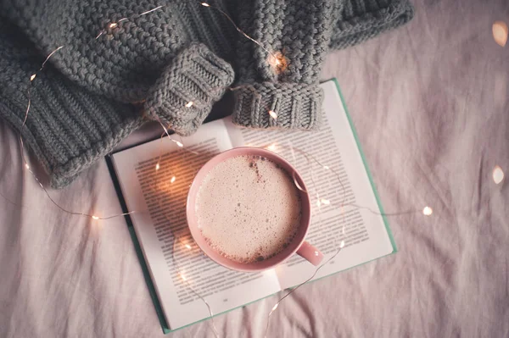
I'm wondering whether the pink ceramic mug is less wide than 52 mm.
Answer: no
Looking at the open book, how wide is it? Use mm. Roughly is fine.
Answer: ~262 mm
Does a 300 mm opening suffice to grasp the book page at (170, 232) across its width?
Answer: yes
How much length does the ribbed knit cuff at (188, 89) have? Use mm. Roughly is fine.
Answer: ~84 mm
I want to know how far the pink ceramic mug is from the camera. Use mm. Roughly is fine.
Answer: ~565 mm
